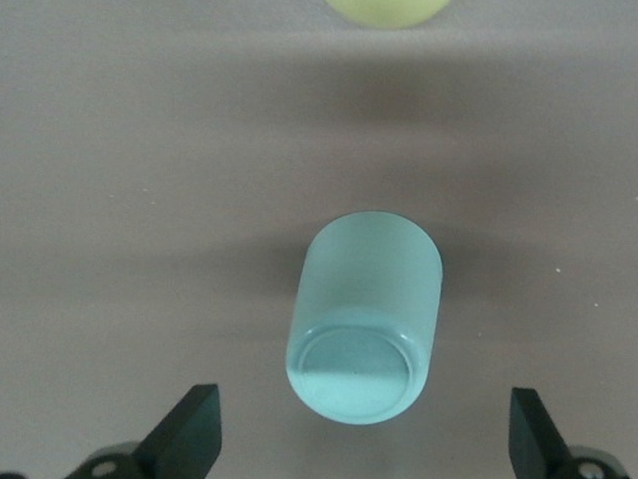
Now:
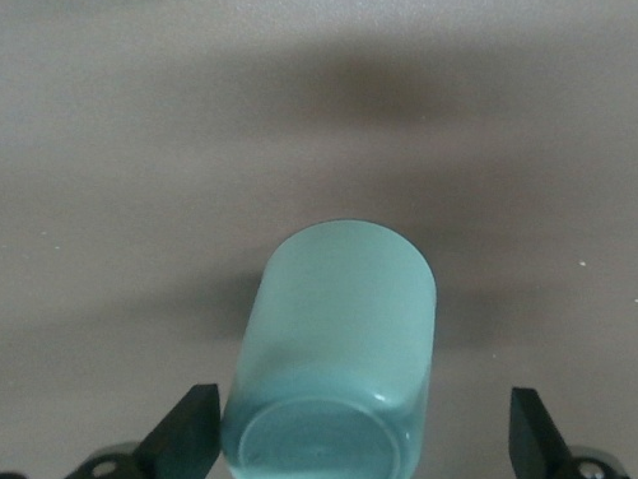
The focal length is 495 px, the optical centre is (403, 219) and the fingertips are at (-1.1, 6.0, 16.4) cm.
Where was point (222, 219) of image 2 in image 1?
[283, 198]
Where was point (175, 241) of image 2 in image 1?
[245, 210]
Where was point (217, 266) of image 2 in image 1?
[275, 235]
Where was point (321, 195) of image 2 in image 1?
[359, 187]
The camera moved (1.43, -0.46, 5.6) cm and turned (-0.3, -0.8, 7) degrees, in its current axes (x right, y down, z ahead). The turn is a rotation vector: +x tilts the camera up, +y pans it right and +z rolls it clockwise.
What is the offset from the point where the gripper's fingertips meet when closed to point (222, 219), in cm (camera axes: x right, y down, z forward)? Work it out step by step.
Match in image 1: (283, 198)
Lens distortion: small
Without the rotation = (283, 198) rotated by (0.3, 0.8, -7) degrees = (288, 210)
Disparity in x = 288 - 222 = 66 px
Pixels from centre = 288 - 403 = -115 px
Depth = (focal length * move right - pixels from centre * move ahead) / disparity = (495 * 1.43 - (-115) * 5.6) / 66 = (707.85 - (-644)) / 66 = 1351.85 / 66 = 20.5 cm
Right of the camera = (x - centre x) * depth / focal length = (222 - 403) * 20.5 / 495 = -7.5 cm
Down from the camera = (y - centre y) * depth / focal length = (219 - 219) * 20.5 / 495 = 0.0 cm
Offset = (right, down, depth) - fingertips = (-7.5, 0.0, 20.5) - (-1.1, 6.0, 16.4) = (-6.4, -6.0, 4.1) cm
Between the fingers? no
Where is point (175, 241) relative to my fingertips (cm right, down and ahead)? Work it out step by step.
Match in image 1: (245, 210)
Lens distortion: small
Without the rotation = (245, 210) rotated by (0.3, 0.8, -7) degrees = (252, 226)
Disparity in x = 252 - 175 = 77 px
Pixels from centre = 252 - 403 = -151 px
Depth = (focal length * move right - pixels from centre * move ahead) / disparity = (495 * 1.43 - (-151) * 5.6) / 77 = (707.85 - (-845.6)) / 77 = 1553.45 / 77 = 20.2 cm
Right of the camera = (x - centre x) * depth / focal length = (175 - 403) * 20.2 / 495 = -9.3 cm
Down from the camera = (y - centre y) * depth / focal length = (241 - 219) * 20.2 / 495 = 0.9 cm
Offset = (right, down, depth) - fingertips = (-9.3, 0.9, 20.2) - (-1.1, 6.0, 16.4) = (-8.2, -5.1, 3.8) cm
Between the fingers? no
